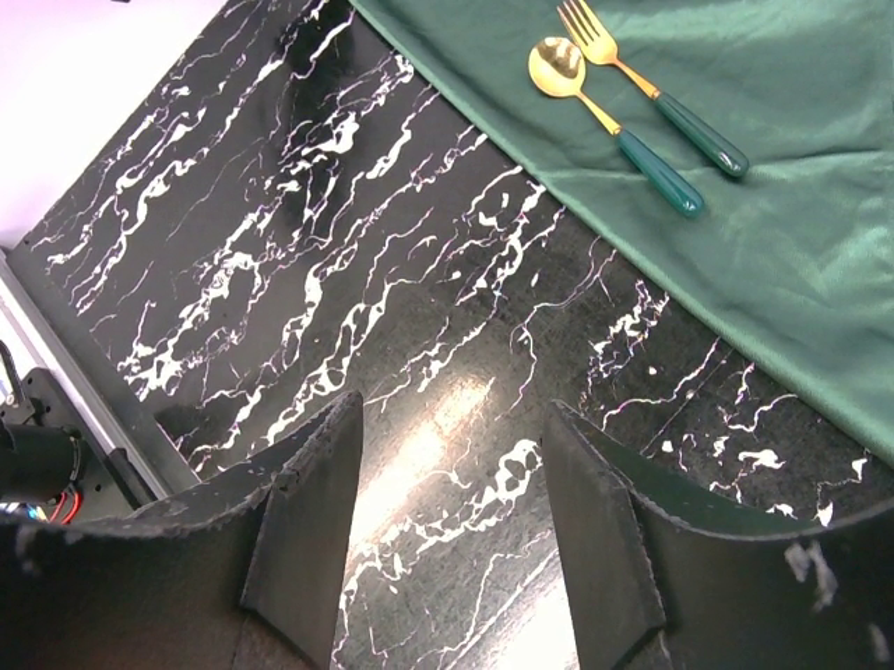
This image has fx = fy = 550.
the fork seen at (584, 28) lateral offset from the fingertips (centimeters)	10.7 to the right
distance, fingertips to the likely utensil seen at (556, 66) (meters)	0.363
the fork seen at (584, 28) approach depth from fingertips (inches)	14.9
